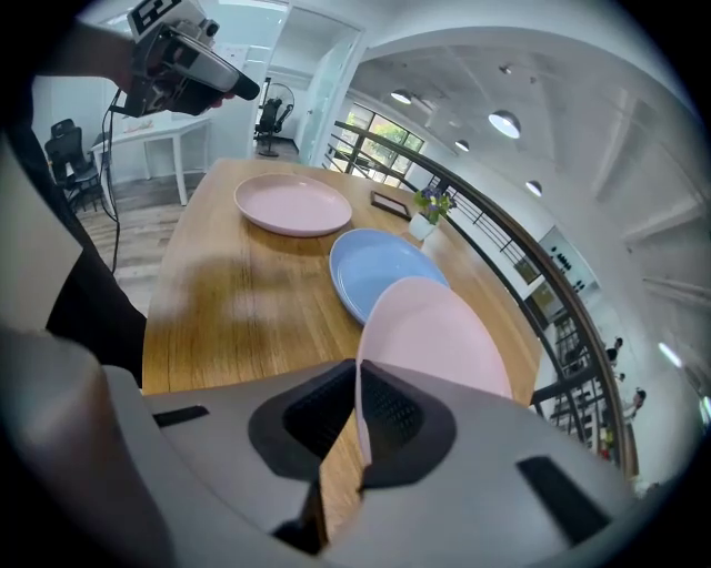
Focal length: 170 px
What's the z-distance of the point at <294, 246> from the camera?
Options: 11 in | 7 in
11 in

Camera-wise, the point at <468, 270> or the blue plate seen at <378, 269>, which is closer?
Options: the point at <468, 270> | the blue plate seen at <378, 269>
the blue plate seen at <378, 269>

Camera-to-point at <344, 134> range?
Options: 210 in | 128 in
128 in

